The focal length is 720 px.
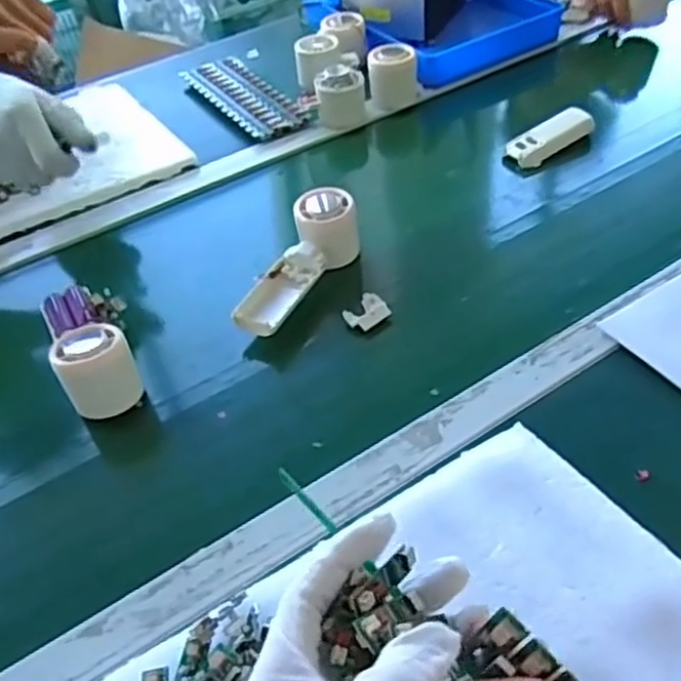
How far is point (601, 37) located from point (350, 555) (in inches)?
39.33

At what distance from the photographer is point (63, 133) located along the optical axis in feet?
2.212

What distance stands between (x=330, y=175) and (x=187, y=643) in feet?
2.189

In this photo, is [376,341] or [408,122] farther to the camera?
[408,122]

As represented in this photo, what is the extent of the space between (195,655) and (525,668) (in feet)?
0.665

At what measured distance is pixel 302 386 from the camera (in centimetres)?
58.9

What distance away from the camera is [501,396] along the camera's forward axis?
1.810 feet

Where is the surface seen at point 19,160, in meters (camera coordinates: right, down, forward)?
(-0.276, -0.152, 0.661)

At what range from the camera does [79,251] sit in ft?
3.261

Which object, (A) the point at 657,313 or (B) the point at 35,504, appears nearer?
(B) the point at 35,504

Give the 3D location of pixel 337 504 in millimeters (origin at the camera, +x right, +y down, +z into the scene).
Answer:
(-1, 116, 497)

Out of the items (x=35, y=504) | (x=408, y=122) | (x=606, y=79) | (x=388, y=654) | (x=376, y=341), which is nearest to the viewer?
(x=388, y=654)

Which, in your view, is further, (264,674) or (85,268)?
(85,268)

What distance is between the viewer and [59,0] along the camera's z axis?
95.69 inches

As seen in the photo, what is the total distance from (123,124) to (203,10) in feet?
4.875

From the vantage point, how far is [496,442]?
1.585ft

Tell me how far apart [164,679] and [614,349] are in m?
0.415

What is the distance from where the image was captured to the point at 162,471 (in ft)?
1.760

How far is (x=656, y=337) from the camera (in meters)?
0.574

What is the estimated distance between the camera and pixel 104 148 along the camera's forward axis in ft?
2.870

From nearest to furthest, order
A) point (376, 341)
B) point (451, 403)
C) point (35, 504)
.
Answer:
point (35, 504)
point (451, 403)
point (376, 341)

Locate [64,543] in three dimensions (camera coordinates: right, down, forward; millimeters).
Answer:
(-192, 143, 501)

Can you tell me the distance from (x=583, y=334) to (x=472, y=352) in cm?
9.3
